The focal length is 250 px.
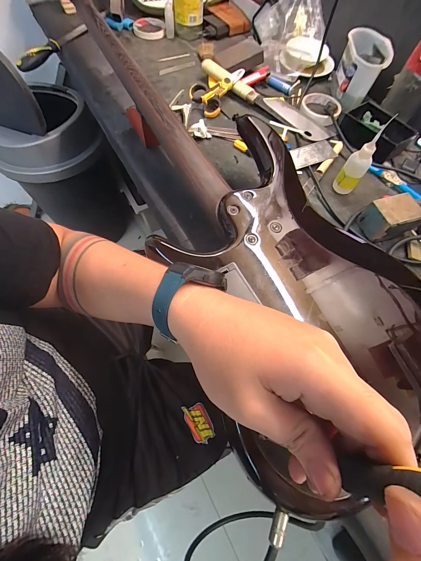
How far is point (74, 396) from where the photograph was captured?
0.993ft

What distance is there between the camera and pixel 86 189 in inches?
42.37

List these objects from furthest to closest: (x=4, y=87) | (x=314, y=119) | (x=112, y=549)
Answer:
(x=112, y=549)
(x=4, y=87)
(x=314, y=119)

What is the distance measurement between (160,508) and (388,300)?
3.425 ft

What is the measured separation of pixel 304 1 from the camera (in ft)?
2.034

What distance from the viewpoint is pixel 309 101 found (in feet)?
1.932

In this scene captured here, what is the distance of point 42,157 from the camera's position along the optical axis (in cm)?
75.7

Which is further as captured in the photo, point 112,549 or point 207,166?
point 112,549

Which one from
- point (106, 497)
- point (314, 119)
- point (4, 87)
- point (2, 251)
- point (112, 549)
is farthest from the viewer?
point (112, 549)

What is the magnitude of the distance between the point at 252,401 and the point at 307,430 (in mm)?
37

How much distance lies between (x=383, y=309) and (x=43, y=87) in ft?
4.401

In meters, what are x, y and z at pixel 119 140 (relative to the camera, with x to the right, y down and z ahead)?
(-0.187, -0.289, 0.514)

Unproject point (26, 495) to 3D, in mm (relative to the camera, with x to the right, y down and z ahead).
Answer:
(-166, 194, 225)

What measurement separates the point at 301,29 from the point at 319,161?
17.13 inches

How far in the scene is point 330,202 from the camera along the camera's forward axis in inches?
18.26

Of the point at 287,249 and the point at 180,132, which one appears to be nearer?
the point at 180,132

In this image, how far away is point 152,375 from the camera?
47.8cm

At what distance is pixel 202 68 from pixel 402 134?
466mm

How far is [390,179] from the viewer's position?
47.8 cm

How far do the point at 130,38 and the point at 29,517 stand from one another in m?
0.964

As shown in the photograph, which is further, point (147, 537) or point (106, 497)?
point (147, 537)

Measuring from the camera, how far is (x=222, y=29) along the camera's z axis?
0.678m

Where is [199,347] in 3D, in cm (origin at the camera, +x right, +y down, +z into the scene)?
(-0.8, 4.7, 17.4)
